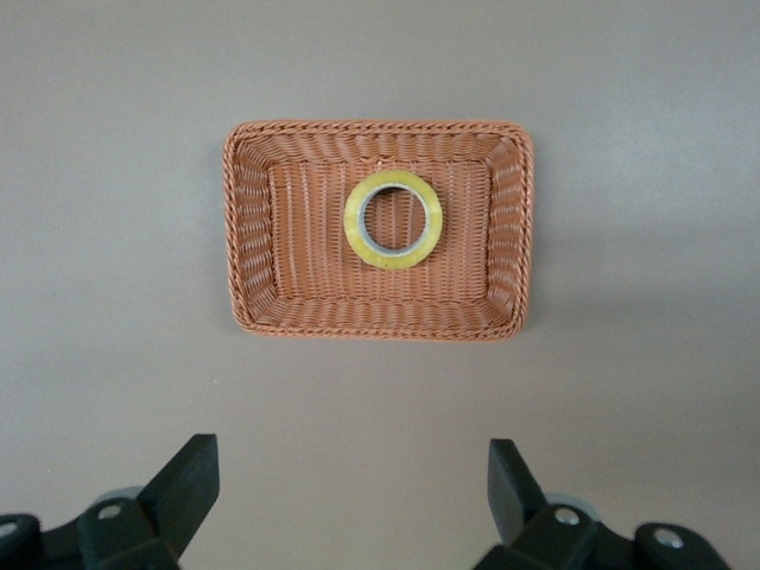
Counting only the direction the gripper points, the basket located at <254, 225> is ahead of the jaw tips by 40.1 centimetres.
Taken left-right from the claw, the basket located at <254, 225> is located 14.6 centimetres to the left.
Measured against the claw, the tape located at <393, 220> lies right.
